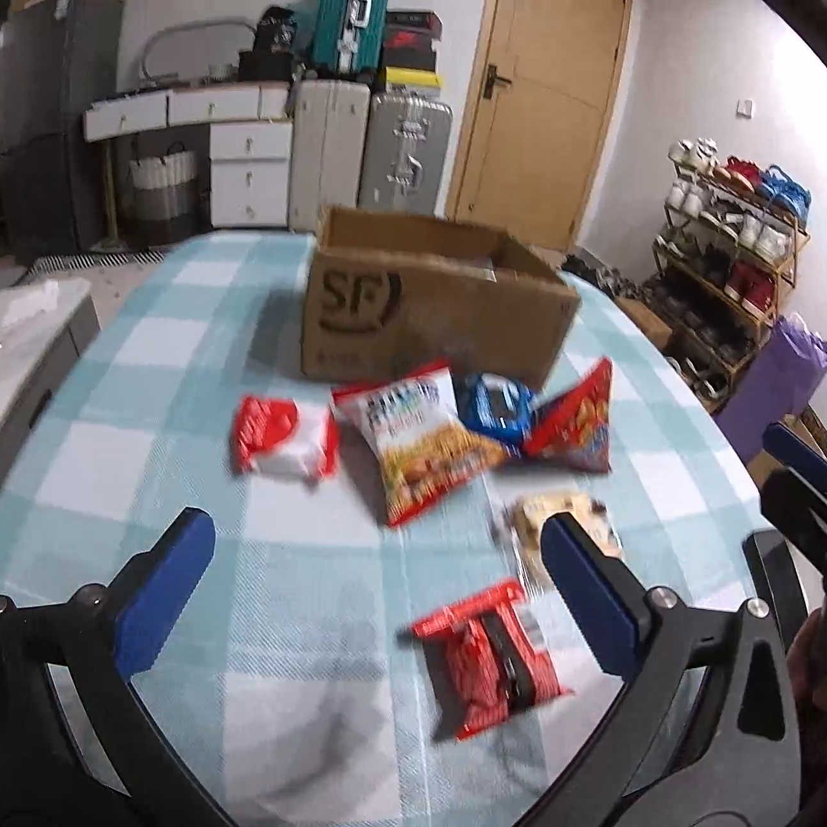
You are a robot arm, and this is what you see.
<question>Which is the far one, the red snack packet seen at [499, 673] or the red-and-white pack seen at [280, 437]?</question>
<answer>Looks like the red-and-white pack.</answer>
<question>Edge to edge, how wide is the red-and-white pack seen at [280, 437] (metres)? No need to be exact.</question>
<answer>My estimate is 0.08 metres.</answer>
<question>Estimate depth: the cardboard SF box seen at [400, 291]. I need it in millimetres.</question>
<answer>Its depth is about 287 millimetres.</answer>
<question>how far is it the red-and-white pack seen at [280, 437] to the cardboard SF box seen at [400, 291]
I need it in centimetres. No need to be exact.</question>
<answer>Estimated: 14 centimetres.</answer>
